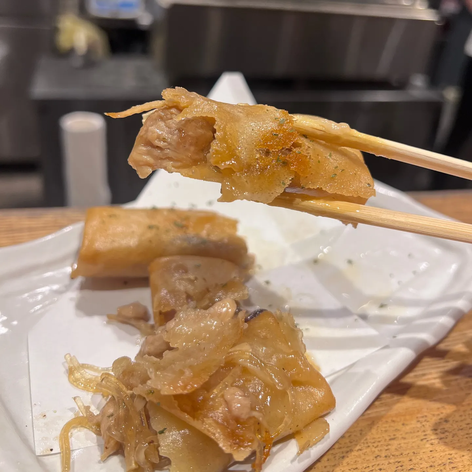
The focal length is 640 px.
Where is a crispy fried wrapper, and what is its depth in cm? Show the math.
Pixel: (242, 149)
Edges: (108, 113), (372, 182)
Apparent span = sqrt((372 - 108)^2 + (182 - 113)^2) = 273 px
Physical span ≈ 8.5 cm
Depth = focal length * physical span / apparent span = 640 * 8.5 / 273 = 19.9 cm
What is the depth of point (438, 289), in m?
0.232
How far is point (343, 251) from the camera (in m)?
0.247
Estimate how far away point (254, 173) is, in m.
0.198
